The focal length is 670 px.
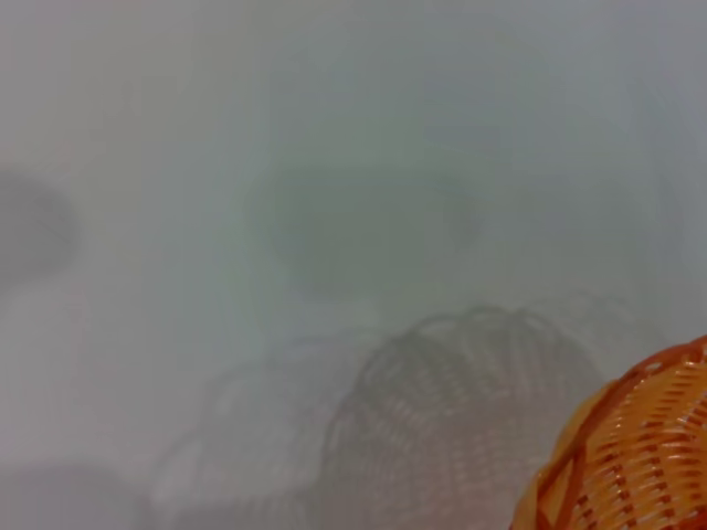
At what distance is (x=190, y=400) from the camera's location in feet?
0.681

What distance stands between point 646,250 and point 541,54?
125 millimetres

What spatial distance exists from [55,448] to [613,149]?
335 millimetres

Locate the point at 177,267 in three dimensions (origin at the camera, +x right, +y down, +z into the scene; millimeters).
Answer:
(-54, 0, 216)

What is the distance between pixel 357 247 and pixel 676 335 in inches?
8.74

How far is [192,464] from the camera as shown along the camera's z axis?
20.3 centimetres

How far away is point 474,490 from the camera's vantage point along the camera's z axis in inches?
10.45

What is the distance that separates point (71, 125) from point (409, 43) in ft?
0.537

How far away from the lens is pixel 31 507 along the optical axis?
17.4 centimetres

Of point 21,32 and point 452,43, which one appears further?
point 452,43

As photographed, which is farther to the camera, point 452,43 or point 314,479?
point 452,43

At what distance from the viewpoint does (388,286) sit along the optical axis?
0.267 meters

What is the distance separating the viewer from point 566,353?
1.053ft

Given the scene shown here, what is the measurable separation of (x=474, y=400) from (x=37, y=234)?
0.177m

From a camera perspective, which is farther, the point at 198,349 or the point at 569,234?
the point at 569,234

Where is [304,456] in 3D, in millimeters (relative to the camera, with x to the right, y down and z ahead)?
(-14, 63, 225)

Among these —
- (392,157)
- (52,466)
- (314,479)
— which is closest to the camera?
(52,466)

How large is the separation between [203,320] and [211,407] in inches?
1.09

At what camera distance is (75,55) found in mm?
214

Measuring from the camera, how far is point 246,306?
0.227 meters

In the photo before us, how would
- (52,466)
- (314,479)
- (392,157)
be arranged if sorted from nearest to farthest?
(52,466) < (314,479) < (392,157)

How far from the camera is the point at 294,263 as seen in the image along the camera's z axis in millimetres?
243

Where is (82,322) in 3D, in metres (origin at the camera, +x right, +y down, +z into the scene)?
(-0.076, 0.016, 0.194)
